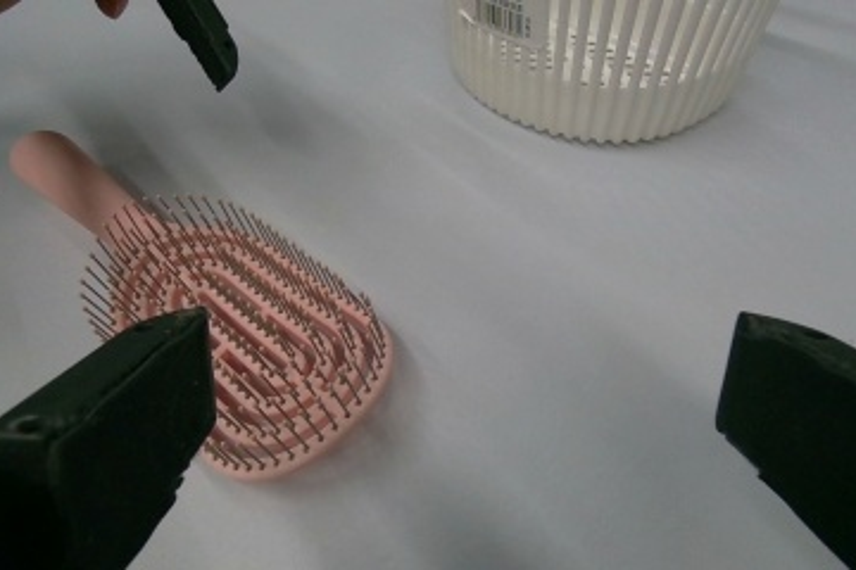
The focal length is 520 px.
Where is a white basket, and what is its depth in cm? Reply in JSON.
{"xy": [619, 81], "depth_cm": 20.8}
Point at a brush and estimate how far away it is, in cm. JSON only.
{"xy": [191, 252], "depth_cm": 19.9}
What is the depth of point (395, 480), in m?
0.154
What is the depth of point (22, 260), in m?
0.233
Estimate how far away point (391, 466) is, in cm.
15.7
